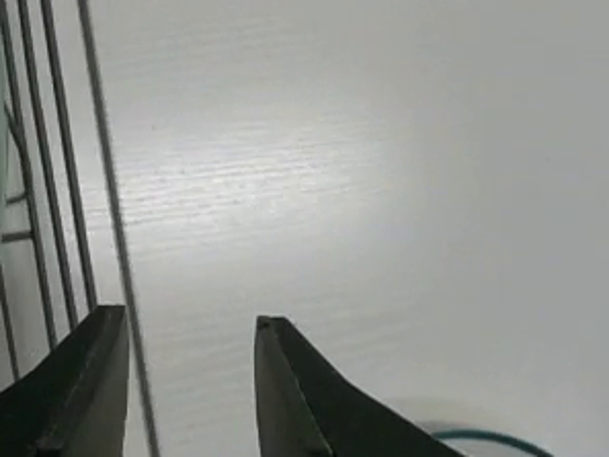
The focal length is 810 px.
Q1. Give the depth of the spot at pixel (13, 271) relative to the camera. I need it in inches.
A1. 12.9

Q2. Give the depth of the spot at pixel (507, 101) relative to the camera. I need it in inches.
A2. 16.2

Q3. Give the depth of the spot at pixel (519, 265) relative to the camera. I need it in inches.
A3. 16.3

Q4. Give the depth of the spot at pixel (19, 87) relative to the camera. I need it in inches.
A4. 12.9

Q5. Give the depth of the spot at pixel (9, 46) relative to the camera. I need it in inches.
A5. 12.8

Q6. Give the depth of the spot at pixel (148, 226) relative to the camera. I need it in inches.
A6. 13.7

